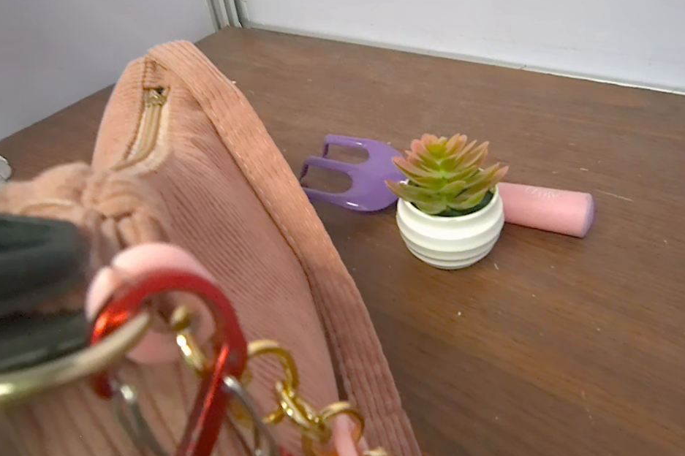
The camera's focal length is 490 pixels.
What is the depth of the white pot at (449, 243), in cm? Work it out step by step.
Physical size ≈ 5.8 cm
Edges: (402, 236), (502, 228)
Apparent size = √((502 − 402)² + (236 − 228)²) = 100 px
Distance from the camera = focal length × physical size / apparent size = 490 × 5.8 / 100 = 28.4 cm
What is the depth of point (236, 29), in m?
0.797
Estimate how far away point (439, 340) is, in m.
0.279
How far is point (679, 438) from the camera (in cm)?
21.0
